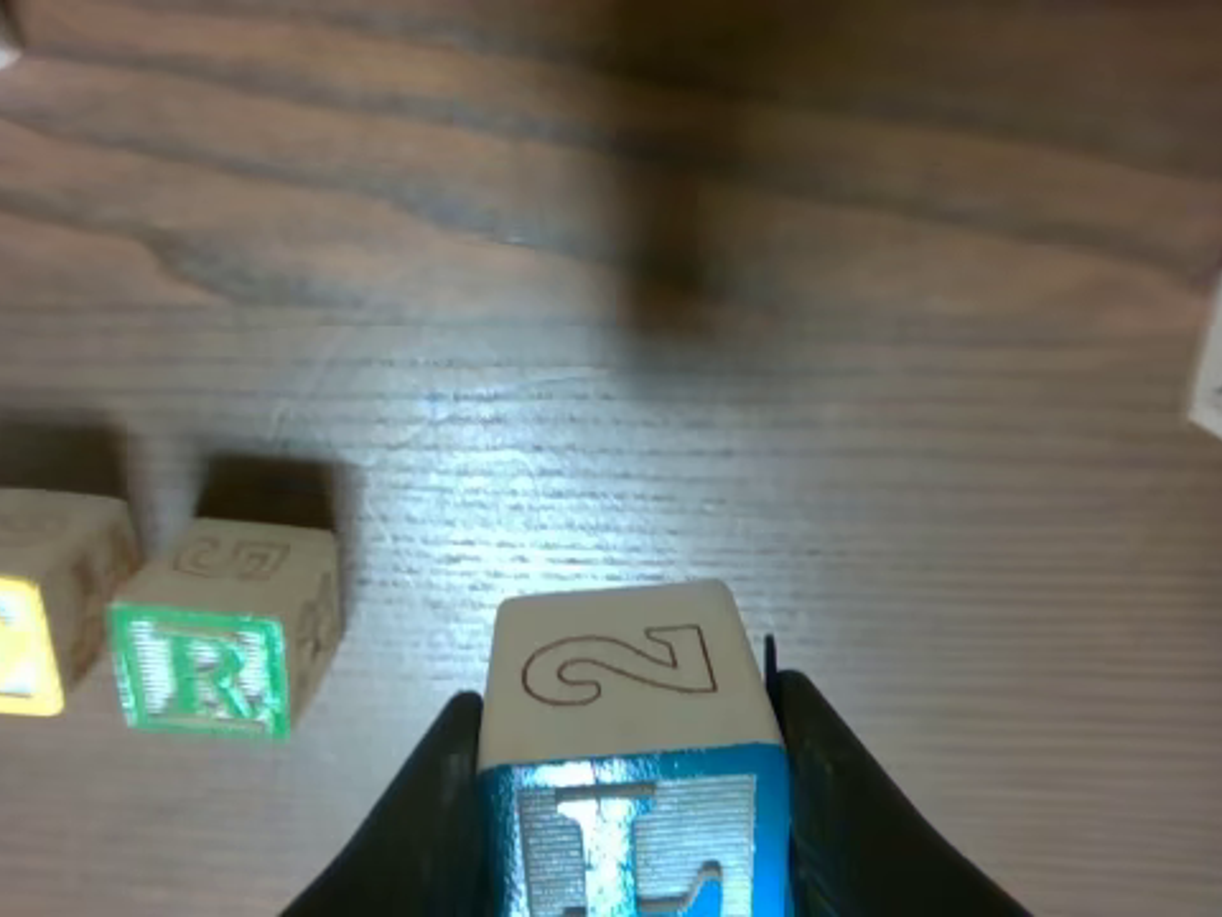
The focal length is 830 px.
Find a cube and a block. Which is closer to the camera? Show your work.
Cube: pixel (227, 625), depth ≈ 14.0 cm
Block: pixel (635, 780), depth ≈ 7.6 cm
Depths: 7.6 < 14.0
Closer to the camera: block
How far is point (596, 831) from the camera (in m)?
0.08
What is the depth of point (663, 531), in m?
0.17
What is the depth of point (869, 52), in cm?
12.9
